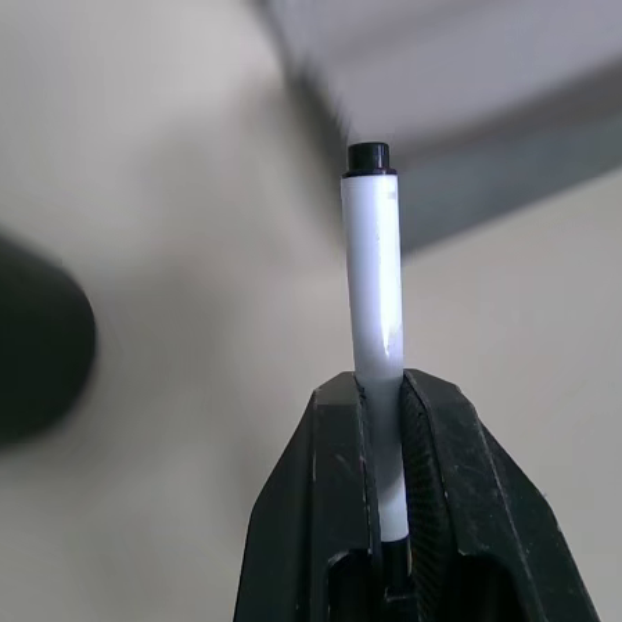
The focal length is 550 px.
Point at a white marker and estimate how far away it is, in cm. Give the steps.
Location: (370, 186)
Edge pixels: (367, 143), (387, 542)
Size in pixels = √((387 − 367)² + (542 − 143)²) = 400 px
Physical size ≈ 6.6 cm
Distance = focal length × physical size ÷ size in pixels = 550 × 6.6 ÷ 400 = 9.1 cm
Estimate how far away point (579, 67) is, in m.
0.166
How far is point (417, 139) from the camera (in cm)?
16.6
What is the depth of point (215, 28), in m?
0.167
